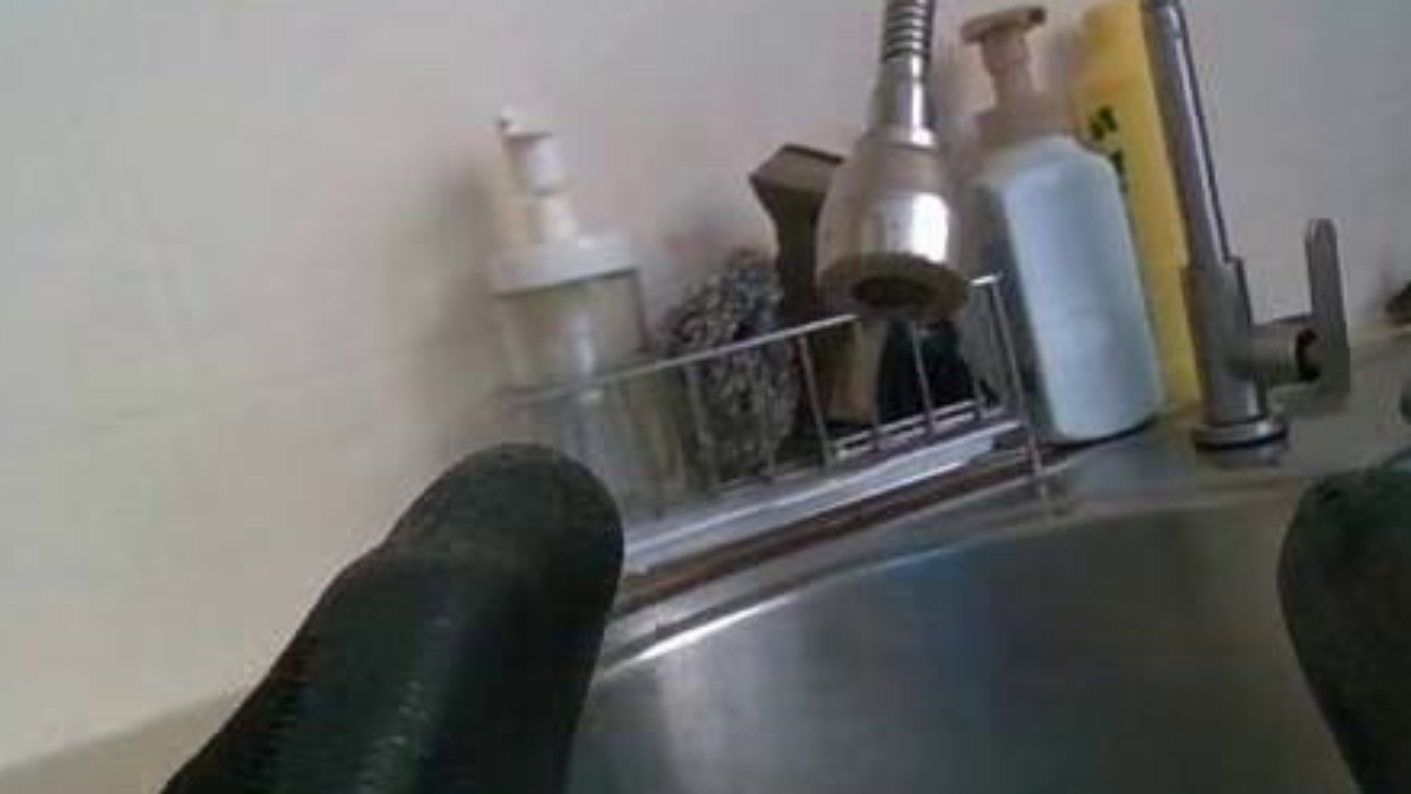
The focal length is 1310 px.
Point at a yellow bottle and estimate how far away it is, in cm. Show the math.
Pixel: (1113, 85)
Opposite edges: (1095, 8), (1176, 404)
Apparent size = sqrt((1176 - 1095)^2 + (404 - 8)^2) = 404 px
Physical size ≈ 18.8 cm
Distance from the camera = focal length * physical size / apparent size = 1310 * 18.8 / 404 = 61.0 cm
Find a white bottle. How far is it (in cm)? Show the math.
Pixel: (1049, 204)
Opposite edges: (1004, 11), (1102, 437)
Apparent size = sqrt((1102 - 1004)^2 + (437 - 11)^2) = 437 px
Physical size ≈ 19.1 cm
Distance from the camera = focal length * physical size / apparent size = 1310 * 19.1 / 437 = 57.3 cm
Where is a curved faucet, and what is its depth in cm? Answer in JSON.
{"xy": [895, 226], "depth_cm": 32.2}
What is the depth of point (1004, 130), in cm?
57.9
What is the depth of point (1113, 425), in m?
0.577
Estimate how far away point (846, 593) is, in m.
0.489
